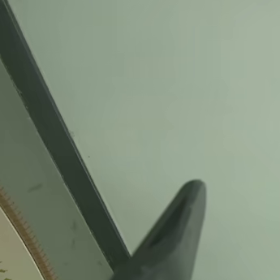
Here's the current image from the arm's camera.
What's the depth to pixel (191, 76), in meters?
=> Estimated at 0.587m.
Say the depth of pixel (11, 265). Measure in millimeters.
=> Close to 471mm.
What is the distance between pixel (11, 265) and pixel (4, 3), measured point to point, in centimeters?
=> About 37.1cm apart.
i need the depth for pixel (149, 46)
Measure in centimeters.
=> Depth: 59.4cm.
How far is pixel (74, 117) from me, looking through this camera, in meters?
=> The depth is 0.682m.
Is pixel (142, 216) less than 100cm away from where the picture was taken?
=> Yes
